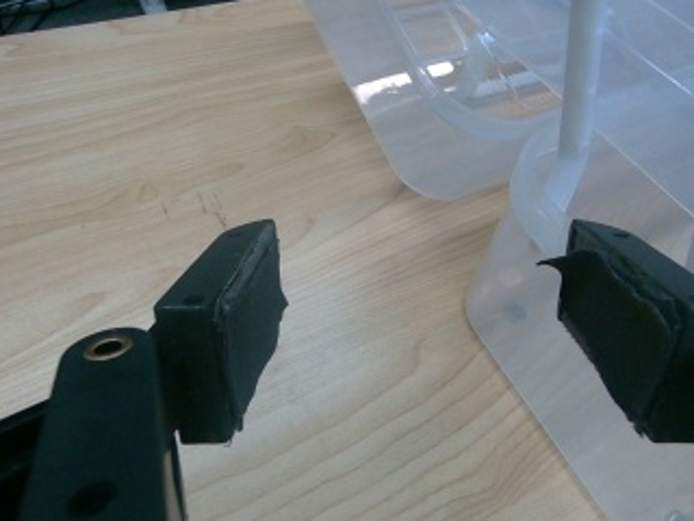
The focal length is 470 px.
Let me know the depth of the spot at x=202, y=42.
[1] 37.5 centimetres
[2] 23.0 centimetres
1
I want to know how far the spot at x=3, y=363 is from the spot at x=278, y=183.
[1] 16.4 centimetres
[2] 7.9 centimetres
1
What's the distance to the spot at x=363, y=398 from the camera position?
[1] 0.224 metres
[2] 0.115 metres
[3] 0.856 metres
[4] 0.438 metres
1
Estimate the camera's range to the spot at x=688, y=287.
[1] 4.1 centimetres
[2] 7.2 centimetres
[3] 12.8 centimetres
2
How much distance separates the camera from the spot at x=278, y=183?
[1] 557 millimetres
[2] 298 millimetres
2
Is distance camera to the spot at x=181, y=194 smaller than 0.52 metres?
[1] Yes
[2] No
1
